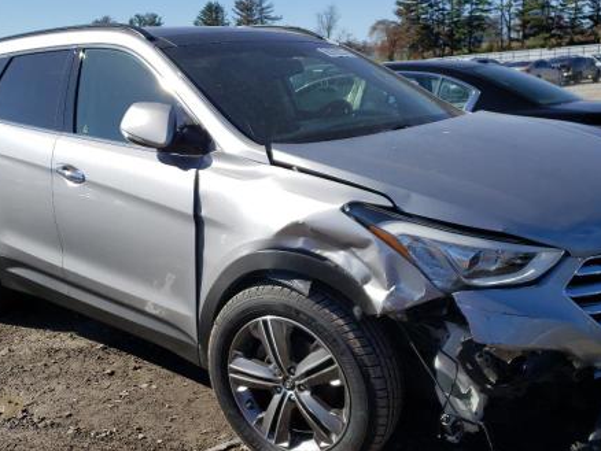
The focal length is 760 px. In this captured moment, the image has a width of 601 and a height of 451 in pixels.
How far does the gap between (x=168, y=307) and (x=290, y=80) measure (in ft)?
4.21

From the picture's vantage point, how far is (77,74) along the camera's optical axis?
160 inches

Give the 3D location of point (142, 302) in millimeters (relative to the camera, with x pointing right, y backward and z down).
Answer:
(-746, -3581, 362)

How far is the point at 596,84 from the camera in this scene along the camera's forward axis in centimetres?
4243

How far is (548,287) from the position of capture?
97.5 inches

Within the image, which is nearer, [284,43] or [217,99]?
[217,99]

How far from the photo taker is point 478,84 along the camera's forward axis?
662 cm

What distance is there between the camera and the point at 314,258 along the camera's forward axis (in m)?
2.78

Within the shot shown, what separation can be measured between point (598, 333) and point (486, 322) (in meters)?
0.39

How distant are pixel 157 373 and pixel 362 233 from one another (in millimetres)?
2023

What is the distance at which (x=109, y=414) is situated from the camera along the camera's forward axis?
3.79 metres

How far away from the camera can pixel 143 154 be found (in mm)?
3505

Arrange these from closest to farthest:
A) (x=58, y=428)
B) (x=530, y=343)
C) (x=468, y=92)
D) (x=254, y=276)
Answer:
(x=530, y=343)
(x=254, y=276)
(x=58, y=428)
(x=468, y=92)

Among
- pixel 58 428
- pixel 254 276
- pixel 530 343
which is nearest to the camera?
pixel 530 343

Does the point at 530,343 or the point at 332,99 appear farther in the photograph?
the point at 332,99

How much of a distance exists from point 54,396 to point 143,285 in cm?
98

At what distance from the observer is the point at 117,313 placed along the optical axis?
12.4 feet

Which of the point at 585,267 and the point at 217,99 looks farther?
the point at 217,99

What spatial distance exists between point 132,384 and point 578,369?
8.16 ft

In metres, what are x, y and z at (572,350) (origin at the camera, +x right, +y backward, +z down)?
(0.88, -2.44, 0.40)

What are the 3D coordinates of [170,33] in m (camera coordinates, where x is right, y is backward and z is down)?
(-0.66, -3.91, -0.97)

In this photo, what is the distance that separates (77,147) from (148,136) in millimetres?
781

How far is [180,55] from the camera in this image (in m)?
3.66
